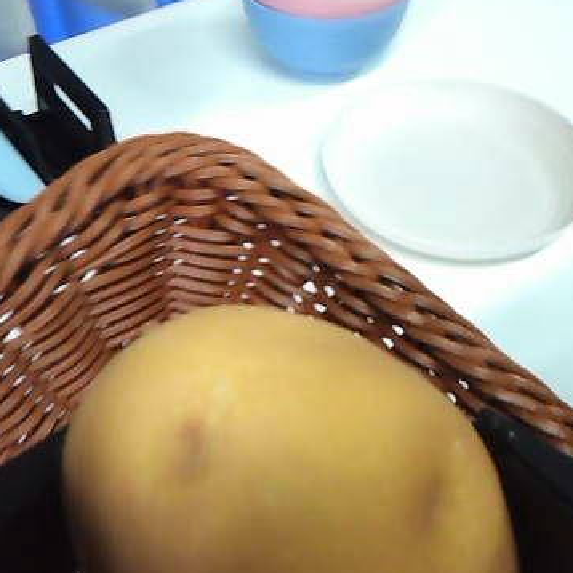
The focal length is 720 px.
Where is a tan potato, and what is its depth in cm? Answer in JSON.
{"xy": [293, 512], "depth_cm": 8.5}
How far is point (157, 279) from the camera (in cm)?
33.4
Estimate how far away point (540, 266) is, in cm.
50.0
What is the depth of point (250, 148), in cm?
58.8
